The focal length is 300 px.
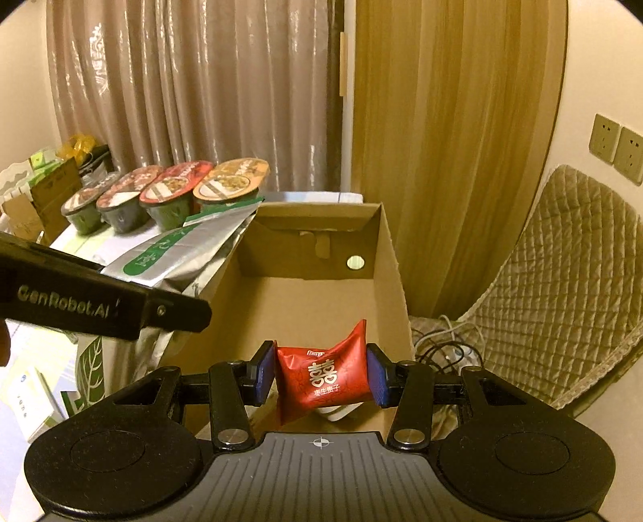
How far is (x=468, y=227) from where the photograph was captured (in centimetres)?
71.4

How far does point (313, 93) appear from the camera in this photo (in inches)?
47.33

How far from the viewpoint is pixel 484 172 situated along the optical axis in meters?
0.607

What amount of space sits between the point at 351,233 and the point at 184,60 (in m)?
1.391

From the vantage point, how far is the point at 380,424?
0.284 meters

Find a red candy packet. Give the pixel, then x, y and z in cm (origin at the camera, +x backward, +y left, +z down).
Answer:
(324, 376), at (-12.6, -0.2, 4.2)

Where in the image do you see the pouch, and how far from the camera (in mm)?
[181, 249], 155 mm

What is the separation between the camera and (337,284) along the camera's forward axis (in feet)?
1.462

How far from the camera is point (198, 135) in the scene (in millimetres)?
1351

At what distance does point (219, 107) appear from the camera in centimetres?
125.8

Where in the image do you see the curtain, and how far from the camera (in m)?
(193,88), 1.188 m

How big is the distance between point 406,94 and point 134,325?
2.045ft

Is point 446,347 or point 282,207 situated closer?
point 282,207

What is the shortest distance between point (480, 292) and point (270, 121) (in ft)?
3.926

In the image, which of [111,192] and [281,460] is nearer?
[281,460]

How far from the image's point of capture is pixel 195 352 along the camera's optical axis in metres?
0.296

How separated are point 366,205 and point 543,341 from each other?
1.558 ft

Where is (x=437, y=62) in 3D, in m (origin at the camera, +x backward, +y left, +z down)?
(-0.454, -0.237, -0.435)

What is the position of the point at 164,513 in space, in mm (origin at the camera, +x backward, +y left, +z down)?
(-33, 26, 39)

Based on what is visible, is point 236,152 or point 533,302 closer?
point 533,302
